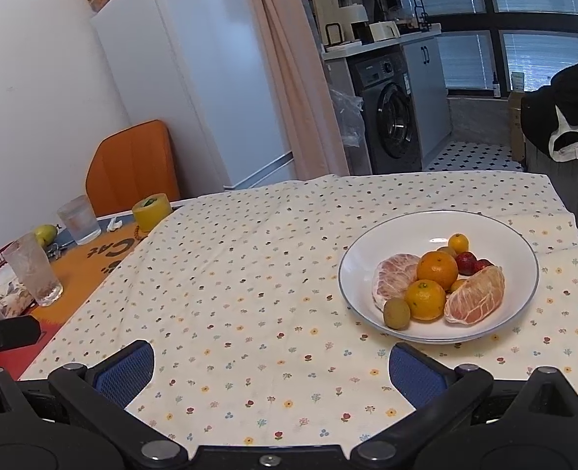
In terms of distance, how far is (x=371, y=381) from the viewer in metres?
0.289

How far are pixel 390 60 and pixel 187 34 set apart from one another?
4.154 feet

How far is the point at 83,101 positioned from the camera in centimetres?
126.5

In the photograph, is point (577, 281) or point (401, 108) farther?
point (401, 108)

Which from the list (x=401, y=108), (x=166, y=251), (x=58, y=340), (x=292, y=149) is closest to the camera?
(x=58, y=340)

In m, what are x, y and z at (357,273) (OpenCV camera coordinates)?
(0.072, 0.040, 0.382)

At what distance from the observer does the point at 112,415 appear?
61 millimetres

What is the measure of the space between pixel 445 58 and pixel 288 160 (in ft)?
6.362

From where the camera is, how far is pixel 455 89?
2527mm

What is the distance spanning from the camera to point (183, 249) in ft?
1.948

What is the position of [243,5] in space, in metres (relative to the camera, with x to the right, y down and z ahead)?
(-0.152, -0.834, 1.141)

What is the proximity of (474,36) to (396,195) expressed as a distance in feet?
8.179

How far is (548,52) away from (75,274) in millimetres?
2941

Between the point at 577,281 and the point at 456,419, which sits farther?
the point at 577,281

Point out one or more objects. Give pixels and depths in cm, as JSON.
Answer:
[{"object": "small orange", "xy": [458, 242], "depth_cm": 37.8}, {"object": "white bowl", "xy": [363, 251], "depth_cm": 40.4}, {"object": "kiwi", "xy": [397, 313], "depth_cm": 30.8}]

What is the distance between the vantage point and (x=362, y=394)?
28.0cm

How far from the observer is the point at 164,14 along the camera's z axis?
3.144ft

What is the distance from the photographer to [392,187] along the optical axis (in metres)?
0.594
